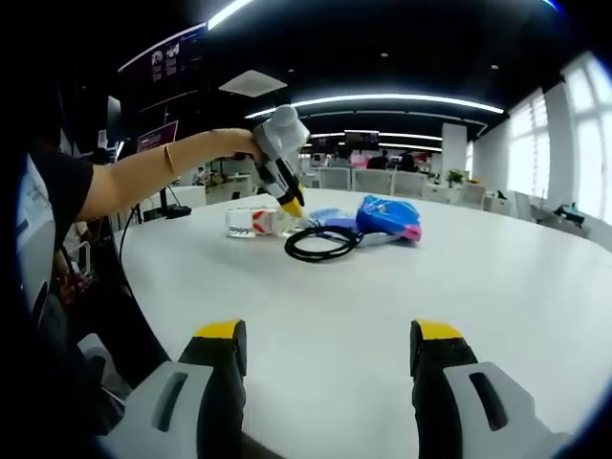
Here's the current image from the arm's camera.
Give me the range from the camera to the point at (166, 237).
It's about 38.4 cm away.
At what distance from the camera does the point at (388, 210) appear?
39.7 cm or so.
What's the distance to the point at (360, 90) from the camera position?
It's 355.5 cm away.
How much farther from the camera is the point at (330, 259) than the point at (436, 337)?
23.8 cm, approximately.
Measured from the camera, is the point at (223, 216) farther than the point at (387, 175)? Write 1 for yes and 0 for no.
0
